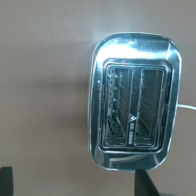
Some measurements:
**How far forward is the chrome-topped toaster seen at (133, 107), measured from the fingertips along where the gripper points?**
Approx. 20.9 centimetres

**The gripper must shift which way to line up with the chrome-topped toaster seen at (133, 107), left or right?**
Right

